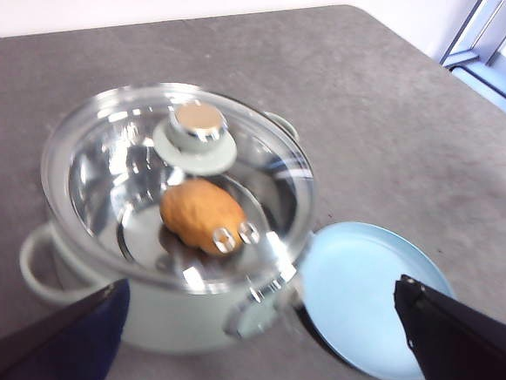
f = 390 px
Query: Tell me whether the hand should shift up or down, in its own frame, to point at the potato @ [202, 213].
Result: Down.
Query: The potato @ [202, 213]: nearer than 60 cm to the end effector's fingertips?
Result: Yes.
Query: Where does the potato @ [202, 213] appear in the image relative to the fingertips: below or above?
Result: Above.
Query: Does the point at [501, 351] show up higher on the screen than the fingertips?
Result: No.
